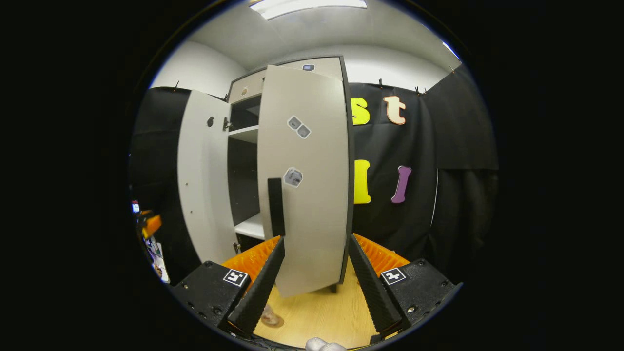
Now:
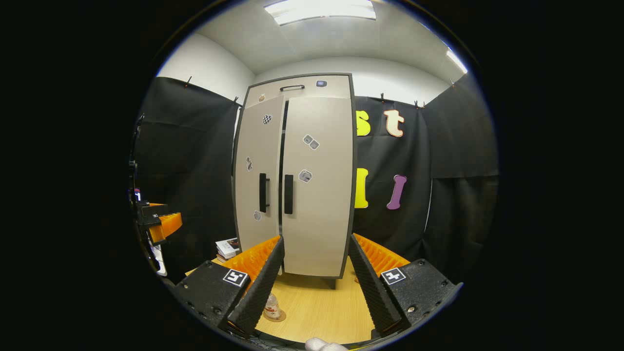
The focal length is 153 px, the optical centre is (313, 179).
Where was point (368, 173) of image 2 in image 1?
[369, 165]
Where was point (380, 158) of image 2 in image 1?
[381, 148]
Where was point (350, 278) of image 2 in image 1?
[351, 280]
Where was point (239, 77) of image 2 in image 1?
[229, 75]
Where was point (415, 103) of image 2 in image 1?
[416, 89]
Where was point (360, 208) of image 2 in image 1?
[361, 203]
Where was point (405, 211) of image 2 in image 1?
[410, 205]
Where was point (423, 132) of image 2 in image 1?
[426, 120]
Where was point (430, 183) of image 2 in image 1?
[435, 173]
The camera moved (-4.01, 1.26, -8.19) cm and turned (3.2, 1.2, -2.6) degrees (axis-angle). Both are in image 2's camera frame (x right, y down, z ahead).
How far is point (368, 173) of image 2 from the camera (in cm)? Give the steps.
In image 1: (369, 165)
Lens distortion: small
With the camera's turn undone = (369, 165) rotated by (-3.2, -1.2, 2.6) degrees = (366, 176)
Disparity in y = 176 − 173 = 3 px, too small to triangulate
Depth by eye ≈ 104.0 cm
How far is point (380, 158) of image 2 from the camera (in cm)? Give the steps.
In image 1: (381, 148)
Lens distortion: too large to triangulate
Depth by eye ≈ 104.2 cm
